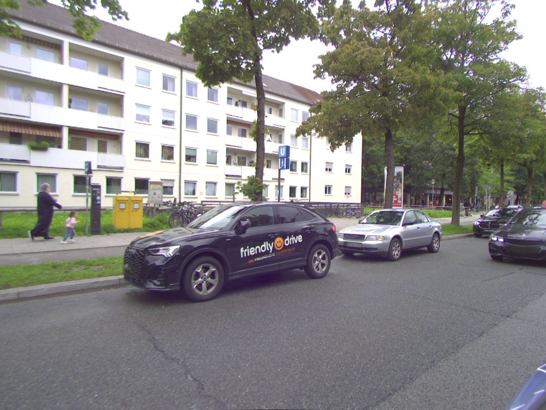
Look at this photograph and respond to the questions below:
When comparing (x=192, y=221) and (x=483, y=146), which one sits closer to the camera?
(x=192, y=221)

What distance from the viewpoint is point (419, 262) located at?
28.9 ft

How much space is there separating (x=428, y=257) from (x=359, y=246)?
7.46ft

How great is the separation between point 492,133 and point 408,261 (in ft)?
47.6

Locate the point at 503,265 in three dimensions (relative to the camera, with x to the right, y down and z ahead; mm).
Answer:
(5695, 1438, 8335)

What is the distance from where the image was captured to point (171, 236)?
17.6 feet

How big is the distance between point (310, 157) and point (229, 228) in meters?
36.6

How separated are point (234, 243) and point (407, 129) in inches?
623

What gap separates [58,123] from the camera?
24.1 metres

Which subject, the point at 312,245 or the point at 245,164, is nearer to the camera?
the point at 312,245

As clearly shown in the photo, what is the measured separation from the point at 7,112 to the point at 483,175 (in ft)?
198

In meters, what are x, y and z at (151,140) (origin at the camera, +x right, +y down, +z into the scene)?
(-10.24, -5.18, 28.58)

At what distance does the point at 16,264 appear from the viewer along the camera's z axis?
6.95 metres

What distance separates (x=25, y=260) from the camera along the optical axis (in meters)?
7.53

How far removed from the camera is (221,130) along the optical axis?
3301cm

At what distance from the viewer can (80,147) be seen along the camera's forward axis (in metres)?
26.4

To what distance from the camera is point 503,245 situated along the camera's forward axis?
8888 millimetres

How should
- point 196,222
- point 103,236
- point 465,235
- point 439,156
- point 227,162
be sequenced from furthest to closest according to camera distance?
point 439,156 → point 227,162 → point 465,235 → point 103,236 → point 196,222

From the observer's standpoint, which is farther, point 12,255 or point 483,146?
point 483,146

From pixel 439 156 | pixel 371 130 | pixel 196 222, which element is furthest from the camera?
pixel 439 156

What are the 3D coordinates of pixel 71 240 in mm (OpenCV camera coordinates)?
(-5883, 985, 9948)

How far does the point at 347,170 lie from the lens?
50241mm

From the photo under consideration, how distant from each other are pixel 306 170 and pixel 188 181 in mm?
15850
